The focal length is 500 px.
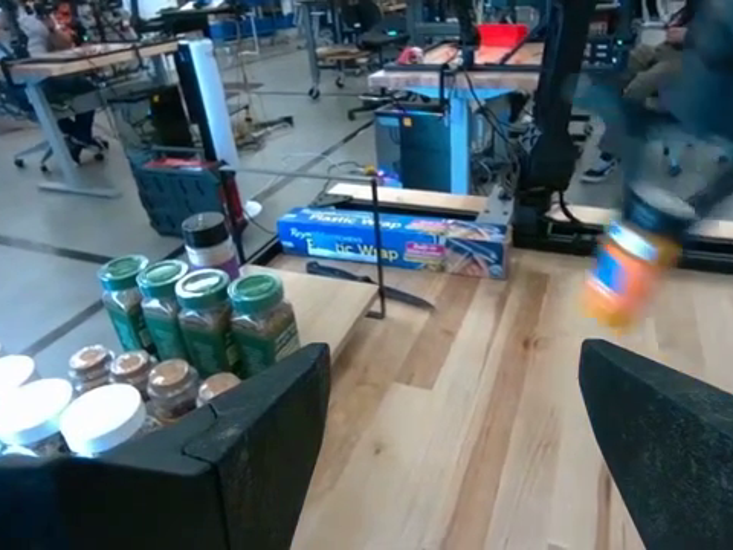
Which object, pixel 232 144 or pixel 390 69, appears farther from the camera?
pixel 232 144

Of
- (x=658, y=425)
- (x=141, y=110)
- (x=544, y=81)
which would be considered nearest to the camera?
(x=658, y=425)

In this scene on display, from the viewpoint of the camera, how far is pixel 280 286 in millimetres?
415

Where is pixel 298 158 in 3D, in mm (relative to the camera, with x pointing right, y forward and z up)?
(-527, 3950, 918)

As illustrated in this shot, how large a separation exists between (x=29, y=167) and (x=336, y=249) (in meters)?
4.50

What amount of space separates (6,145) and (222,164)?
334.0 cm

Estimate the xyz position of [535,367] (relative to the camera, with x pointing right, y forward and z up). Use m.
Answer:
(0.183, 0.523, -0.100)

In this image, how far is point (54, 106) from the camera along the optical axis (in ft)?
12.44

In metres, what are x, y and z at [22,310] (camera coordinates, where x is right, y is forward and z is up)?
(-1.561, 2.354, -0.164)

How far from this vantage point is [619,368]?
3.35 inches

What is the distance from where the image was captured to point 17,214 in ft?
11.05

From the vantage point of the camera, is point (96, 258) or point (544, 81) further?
point (96, 258)

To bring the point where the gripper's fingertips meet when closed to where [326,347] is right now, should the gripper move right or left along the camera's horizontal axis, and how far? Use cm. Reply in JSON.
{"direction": "left", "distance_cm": 2.7}

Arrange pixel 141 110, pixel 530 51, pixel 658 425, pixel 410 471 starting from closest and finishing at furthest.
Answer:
pixel 658 425
pixel 410 471
pixel 530 51
pixel 141 110

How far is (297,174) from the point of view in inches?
137.19

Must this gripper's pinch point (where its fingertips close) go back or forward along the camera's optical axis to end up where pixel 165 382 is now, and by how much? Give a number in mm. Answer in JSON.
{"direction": "forward", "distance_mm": 288}

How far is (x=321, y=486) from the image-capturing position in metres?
0.42

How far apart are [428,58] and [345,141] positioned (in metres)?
1.66

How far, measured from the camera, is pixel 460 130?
261.1cm

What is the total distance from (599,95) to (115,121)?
4.21m

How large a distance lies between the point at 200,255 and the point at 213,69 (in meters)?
2.61

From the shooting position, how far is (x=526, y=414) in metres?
0.47

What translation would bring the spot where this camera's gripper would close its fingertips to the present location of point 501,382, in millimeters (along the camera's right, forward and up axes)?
(123, 399, -93)

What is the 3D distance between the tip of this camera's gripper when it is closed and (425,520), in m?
0.33

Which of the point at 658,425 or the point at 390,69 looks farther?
the point at 390,69

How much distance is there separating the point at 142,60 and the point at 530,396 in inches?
161.06

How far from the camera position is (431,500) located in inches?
15.75
